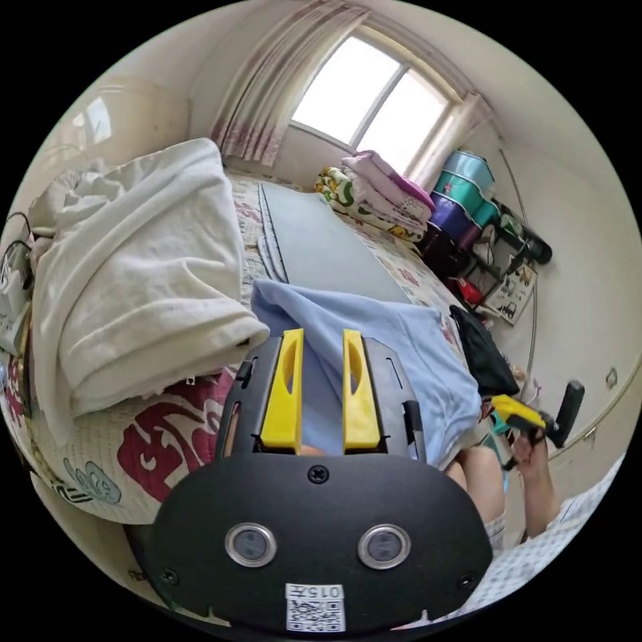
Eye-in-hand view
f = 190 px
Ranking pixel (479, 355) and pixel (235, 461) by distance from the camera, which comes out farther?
Pixel (479, 355) lies farther out.

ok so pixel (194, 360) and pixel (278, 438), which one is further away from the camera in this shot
Pixel (194, 360) lies farther out.

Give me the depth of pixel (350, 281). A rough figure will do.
Its depth is about 57cm.

